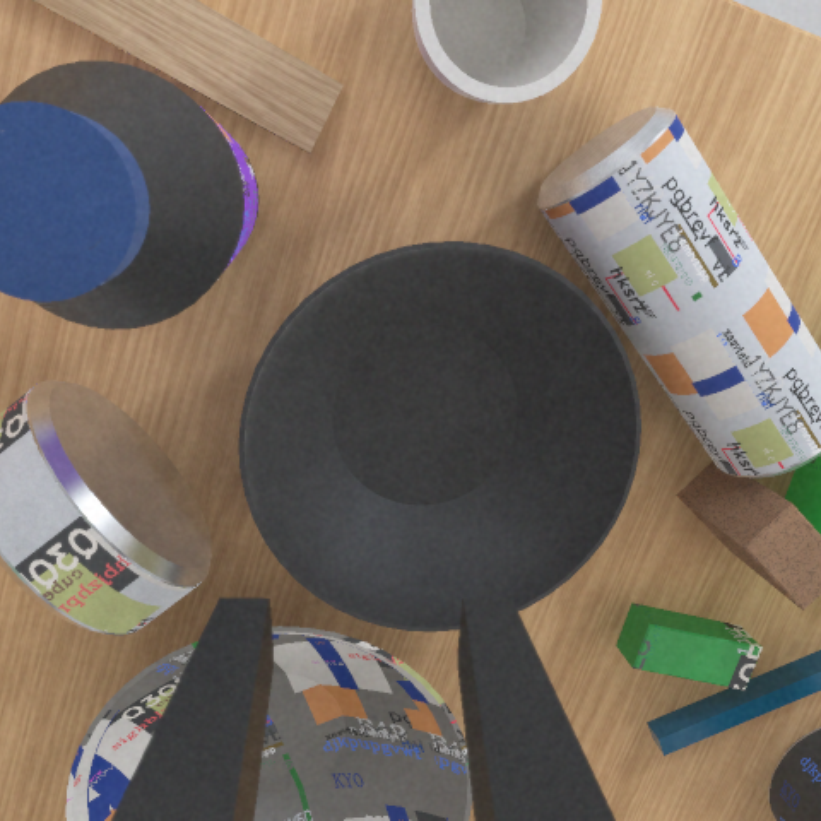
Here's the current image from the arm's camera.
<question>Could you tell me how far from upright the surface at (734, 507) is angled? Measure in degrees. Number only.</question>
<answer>0</answer>
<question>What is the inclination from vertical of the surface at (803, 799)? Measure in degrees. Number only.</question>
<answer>0</answer>
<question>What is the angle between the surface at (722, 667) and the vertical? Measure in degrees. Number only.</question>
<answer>90</answer>
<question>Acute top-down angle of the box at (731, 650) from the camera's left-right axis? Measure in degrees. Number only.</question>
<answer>16</answer>
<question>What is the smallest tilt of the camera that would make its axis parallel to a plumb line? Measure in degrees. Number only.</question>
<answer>17</answer>
